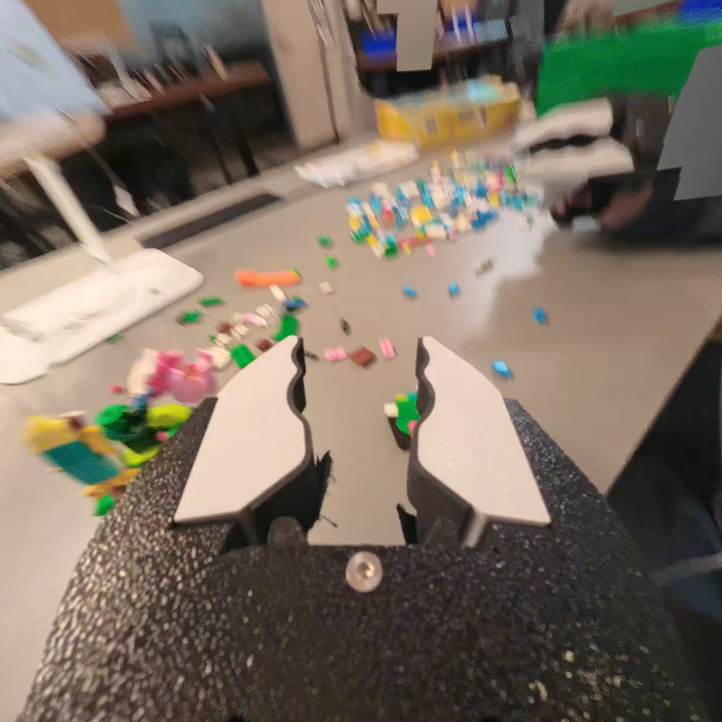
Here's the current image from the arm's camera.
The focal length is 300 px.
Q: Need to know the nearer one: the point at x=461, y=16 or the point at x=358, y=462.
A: Measured from the camera, the closer of the point at x=461, y=16 and the point at x=358, y=462 is the point at x=358, y=462.
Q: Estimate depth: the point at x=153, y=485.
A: The distance between the lens and the point at x=153, y=485 is 6.7 centimetres.
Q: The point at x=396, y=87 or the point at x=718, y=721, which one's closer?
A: Of the point at x=718, y=721 and the point at x=396, y=87, the camera is closer to the point at x=718, y=721.
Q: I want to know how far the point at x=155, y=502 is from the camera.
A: The point at x=155, y=502 has a depth from the camera of 6.3 centimetres.
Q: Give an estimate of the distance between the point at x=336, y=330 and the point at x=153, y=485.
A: The 3D distance between the point at x=336, y=330 and the point at x=153, y=485 comes to 23.7 centimetres.
